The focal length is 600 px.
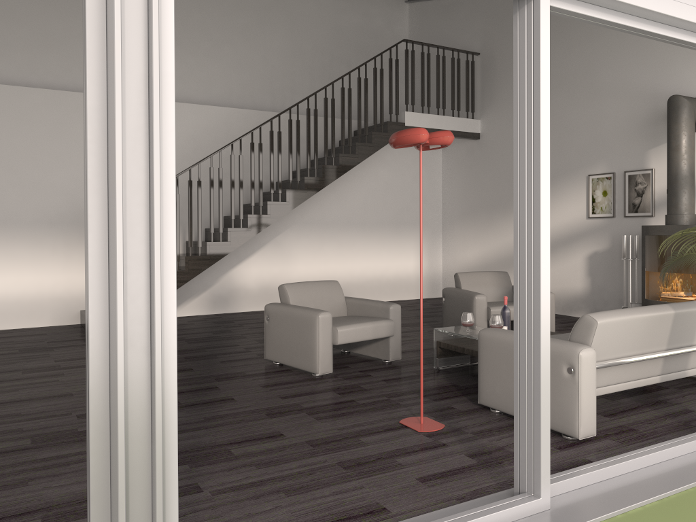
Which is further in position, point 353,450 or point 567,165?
point 567,165

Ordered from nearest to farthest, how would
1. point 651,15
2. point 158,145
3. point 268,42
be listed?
point 158,145, point 651,15, point 268,42

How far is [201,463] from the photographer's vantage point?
3.10m

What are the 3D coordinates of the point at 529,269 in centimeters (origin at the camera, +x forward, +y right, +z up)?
(254, 76, -13)

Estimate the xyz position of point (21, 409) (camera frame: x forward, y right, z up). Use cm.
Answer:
(405, -220, -116)

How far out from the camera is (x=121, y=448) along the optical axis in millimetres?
1623

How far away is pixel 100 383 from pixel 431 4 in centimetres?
1057

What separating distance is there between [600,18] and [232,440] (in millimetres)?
2910

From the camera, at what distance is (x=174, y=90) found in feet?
5.70

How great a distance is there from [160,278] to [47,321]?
6.86 metres

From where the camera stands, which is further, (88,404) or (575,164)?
(575,164)

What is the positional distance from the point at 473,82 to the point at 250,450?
312 inches

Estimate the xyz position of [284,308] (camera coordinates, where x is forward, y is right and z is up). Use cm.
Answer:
(522, -55, -62)

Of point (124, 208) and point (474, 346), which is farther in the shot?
point (474, 346)

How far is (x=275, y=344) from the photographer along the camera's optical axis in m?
5.31

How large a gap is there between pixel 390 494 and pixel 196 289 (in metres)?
6.32

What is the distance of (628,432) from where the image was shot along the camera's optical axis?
11.6ft

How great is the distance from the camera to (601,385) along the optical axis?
3.61 metres

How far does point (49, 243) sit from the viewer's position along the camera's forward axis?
300 inches

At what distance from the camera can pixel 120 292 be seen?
1.62 metres

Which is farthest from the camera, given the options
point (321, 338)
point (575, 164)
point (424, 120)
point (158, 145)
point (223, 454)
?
point (424, 120)

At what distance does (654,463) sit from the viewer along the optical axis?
3.00m

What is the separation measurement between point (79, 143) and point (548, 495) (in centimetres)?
720
